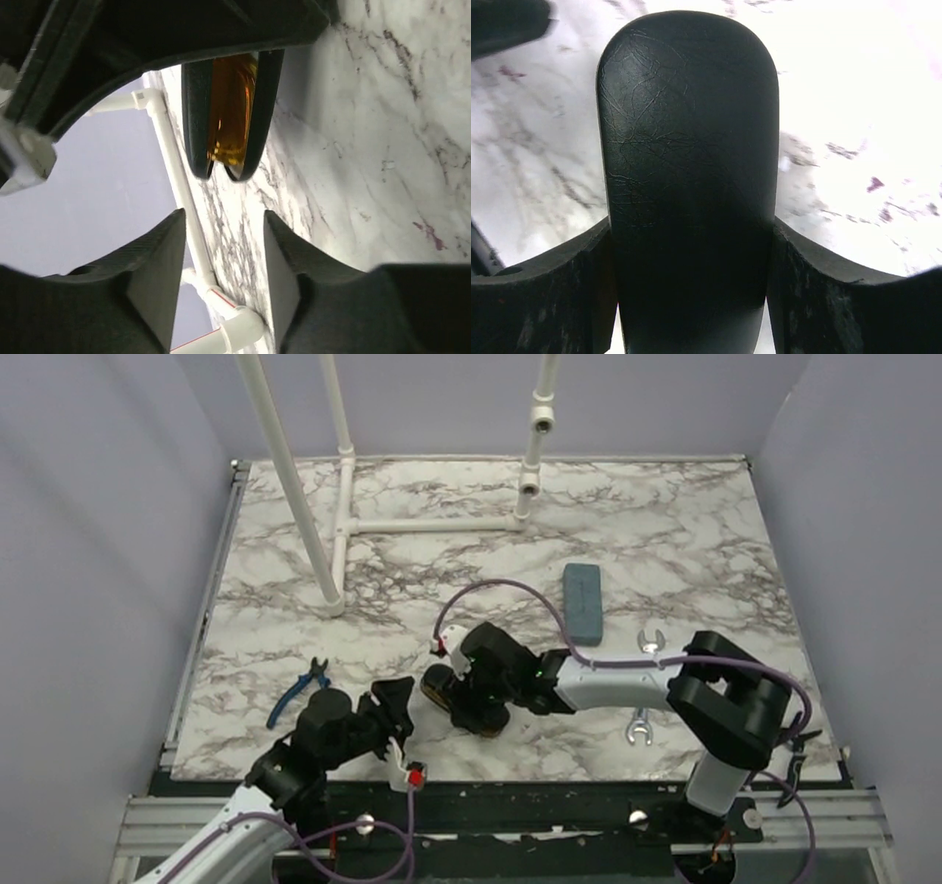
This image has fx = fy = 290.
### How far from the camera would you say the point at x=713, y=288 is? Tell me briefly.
Maybe 10.5 cm.

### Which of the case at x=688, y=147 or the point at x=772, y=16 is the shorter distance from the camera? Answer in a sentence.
The case at x=688, y=147 sits closer.

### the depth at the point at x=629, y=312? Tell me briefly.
10.7 cm.

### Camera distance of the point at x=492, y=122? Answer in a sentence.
The camera is 16.1 cm from the point at x=492, y=122.

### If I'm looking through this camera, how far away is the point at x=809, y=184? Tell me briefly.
About 14.6 cm from the camera.

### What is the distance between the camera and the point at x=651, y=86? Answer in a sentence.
It's roughly 8.7 cm from the lens.

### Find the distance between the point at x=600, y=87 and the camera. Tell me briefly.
Roughly 8.8 cm.

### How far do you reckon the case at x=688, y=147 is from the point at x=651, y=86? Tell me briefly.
Roughly 2.1 cm.

